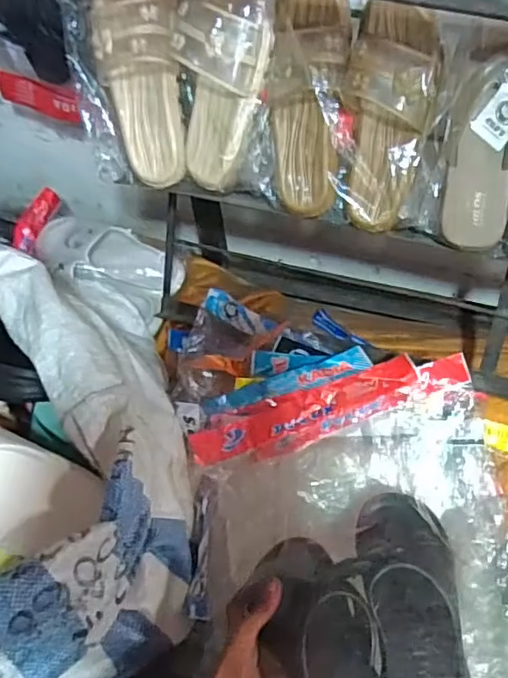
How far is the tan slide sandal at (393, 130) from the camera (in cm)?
61.1
